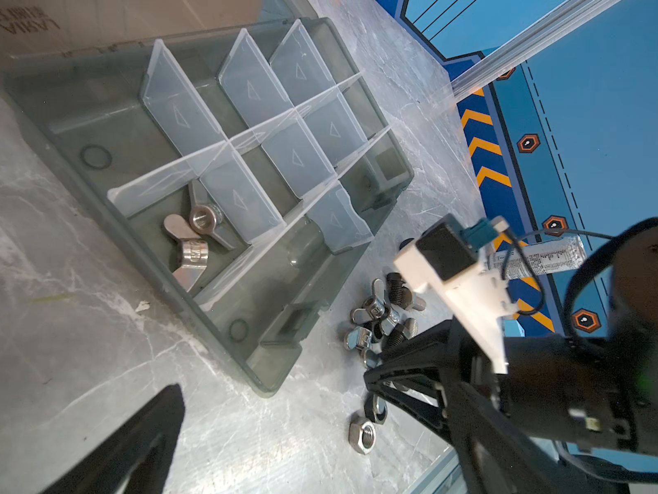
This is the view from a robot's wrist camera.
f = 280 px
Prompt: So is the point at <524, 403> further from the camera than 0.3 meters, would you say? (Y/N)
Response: N

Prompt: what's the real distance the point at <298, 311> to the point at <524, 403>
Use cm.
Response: 15.3

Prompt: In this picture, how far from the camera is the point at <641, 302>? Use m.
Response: 0.114

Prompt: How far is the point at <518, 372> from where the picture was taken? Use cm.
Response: 17.6

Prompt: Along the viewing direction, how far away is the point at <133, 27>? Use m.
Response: 0.200

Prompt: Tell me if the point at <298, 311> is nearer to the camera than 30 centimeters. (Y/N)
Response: Y

